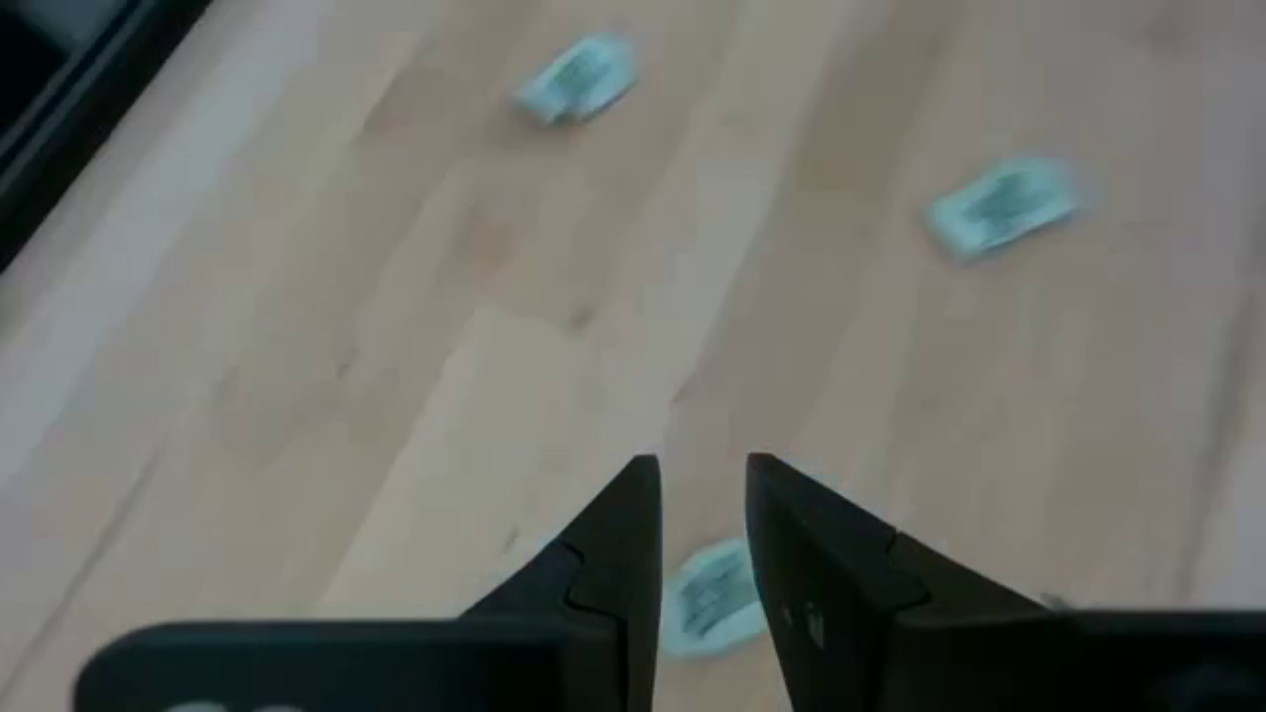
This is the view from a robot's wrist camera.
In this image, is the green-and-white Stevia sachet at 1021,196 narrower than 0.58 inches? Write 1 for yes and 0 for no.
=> 0
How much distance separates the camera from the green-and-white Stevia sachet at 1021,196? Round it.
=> Seen from the camera, the green-and-white Stevia sachet at 1021,196 lies at a depth of 11 inches.
